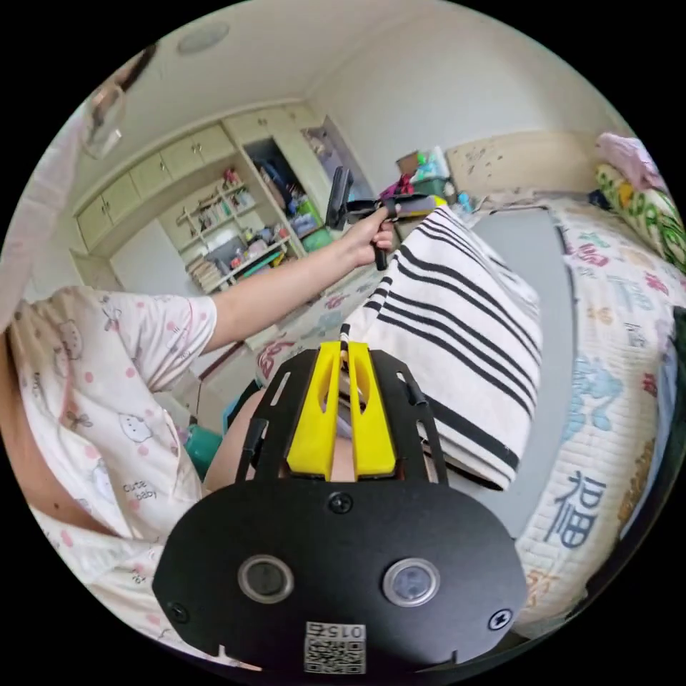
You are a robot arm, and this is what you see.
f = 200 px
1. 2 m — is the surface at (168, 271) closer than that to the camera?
Nope.
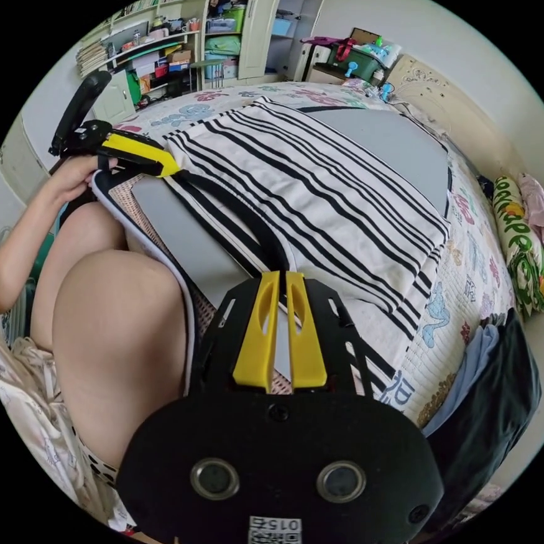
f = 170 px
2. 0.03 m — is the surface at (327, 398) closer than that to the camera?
Nope.
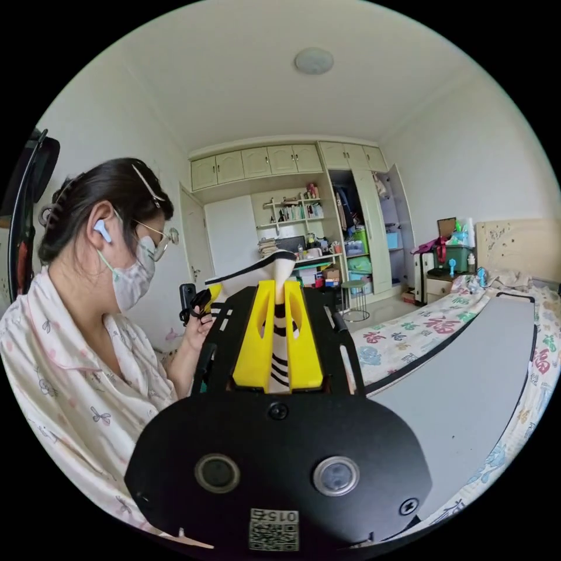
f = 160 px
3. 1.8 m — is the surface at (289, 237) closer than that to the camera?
Nope.
